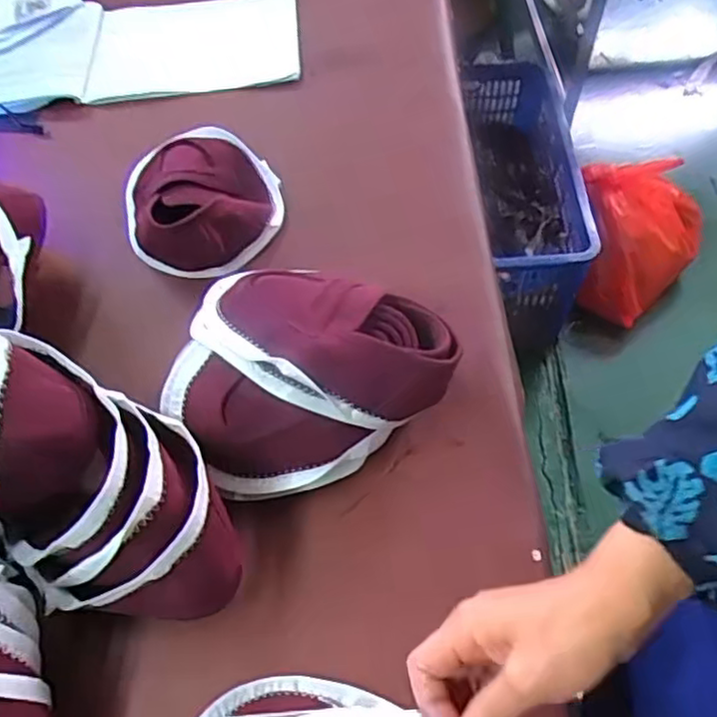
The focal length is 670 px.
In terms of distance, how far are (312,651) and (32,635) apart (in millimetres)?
206

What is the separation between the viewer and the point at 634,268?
5.247 ft

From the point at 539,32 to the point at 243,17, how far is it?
1553 mm

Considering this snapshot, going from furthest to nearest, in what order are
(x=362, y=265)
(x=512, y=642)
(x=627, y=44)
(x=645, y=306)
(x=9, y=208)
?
(x=627, y=44), (x=645, y=306), (x=362, y=265), (x=9, y=208), (x=512, y=642)

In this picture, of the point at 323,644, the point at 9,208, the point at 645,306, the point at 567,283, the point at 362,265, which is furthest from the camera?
the point at 645,306

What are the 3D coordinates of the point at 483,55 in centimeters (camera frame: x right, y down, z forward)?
(44.5, -107.6, 237.5)

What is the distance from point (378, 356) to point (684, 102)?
232.6 cm

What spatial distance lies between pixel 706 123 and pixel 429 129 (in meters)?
1.903

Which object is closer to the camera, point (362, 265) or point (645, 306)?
point (362, 265)

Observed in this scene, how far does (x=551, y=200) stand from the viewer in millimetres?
1617

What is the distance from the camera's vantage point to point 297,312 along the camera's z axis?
1.896 ft

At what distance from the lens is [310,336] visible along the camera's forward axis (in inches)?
21.75

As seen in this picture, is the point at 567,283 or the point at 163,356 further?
the point at 567,283

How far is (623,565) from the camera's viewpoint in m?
0.356

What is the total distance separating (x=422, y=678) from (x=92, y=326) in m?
0.526

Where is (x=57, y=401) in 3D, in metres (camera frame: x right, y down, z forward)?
(-0.228, 0.033, 0.507)

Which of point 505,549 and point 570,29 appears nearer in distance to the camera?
point 505,549

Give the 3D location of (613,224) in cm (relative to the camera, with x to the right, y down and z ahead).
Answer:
(59.6, -31.4, 156.3)

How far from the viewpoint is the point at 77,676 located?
510 millimetres

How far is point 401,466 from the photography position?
596 millimetres

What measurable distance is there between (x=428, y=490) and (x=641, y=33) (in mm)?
2449

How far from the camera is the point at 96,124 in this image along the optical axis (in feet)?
3.059

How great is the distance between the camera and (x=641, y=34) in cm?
243.0
